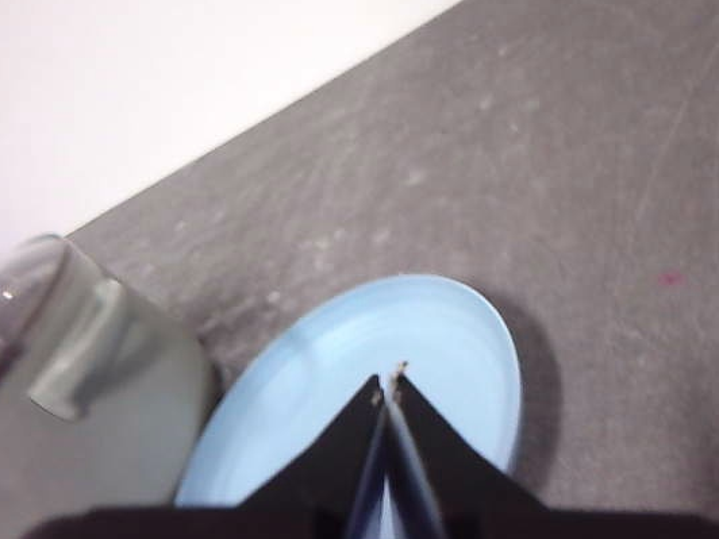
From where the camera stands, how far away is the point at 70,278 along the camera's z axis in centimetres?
33.7

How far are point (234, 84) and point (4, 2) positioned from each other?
0.974ft

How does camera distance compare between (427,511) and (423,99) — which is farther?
(423,99)

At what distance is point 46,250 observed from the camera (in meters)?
0.41

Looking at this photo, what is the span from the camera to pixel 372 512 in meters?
0.10

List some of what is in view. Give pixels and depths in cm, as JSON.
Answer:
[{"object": "plate", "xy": [352, 357], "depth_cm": 36.3}]

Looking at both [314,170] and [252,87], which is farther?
[252,87]

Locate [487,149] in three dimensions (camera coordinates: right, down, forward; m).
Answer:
(0.094, -0.089, 0.444)

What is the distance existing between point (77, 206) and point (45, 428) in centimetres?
80.5

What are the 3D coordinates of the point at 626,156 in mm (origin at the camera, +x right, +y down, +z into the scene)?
(154, -66, 346)

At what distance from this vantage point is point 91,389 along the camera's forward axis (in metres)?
0.30

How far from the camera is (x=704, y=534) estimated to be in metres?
0.05

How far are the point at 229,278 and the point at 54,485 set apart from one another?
0.28 m

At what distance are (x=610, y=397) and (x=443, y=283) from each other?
0.11m

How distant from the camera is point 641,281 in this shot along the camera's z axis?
0.28 m

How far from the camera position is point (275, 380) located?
14.78 inches

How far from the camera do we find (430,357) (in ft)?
1.06

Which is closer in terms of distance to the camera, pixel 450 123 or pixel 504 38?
pixel 450 123
